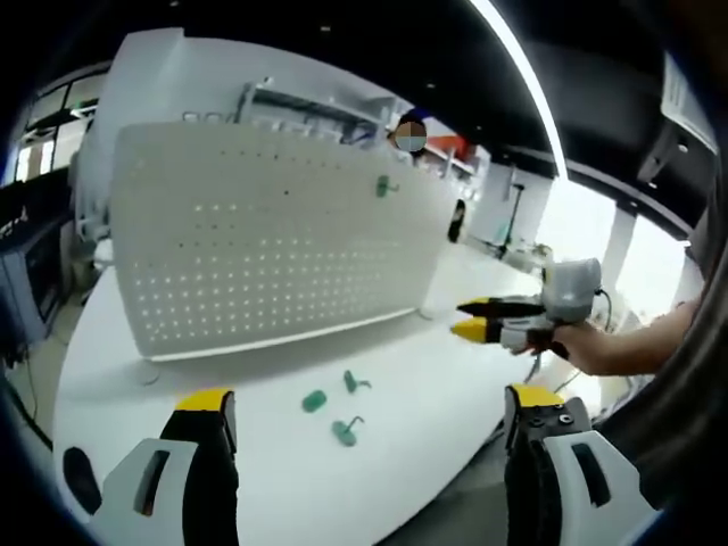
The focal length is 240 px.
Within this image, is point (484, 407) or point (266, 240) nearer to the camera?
point (266, 240)

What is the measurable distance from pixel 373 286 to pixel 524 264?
3.157m

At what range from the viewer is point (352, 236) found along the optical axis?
1.441ft

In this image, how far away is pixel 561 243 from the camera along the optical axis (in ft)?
12.722

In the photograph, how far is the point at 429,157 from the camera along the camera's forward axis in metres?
3.382

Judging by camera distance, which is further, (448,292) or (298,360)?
(448,292)

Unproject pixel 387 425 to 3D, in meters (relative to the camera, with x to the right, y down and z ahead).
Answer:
(0.030, 0.228, 0.322)

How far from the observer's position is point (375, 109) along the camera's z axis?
2.553m

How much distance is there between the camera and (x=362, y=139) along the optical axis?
2.887 metres

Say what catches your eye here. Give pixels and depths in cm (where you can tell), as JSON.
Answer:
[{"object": "broad white desk", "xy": [410, 432], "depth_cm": 31.6}, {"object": "long light strip", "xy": [523, 74]}]

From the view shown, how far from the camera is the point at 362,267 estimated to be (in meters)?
0.492

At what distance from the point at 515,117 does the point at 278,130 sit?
413.1 cm

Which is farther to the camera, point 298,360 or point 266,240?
point 298,360

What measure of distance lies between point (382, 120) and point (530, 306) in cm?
278.3

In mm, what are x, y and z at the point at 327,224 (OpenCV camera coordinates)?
(-68, -90, 396)

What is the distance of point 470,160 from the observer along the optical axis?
4.115 m

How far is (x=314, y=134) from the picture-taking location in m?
2.025

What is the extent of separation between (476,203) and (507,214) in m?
0.744
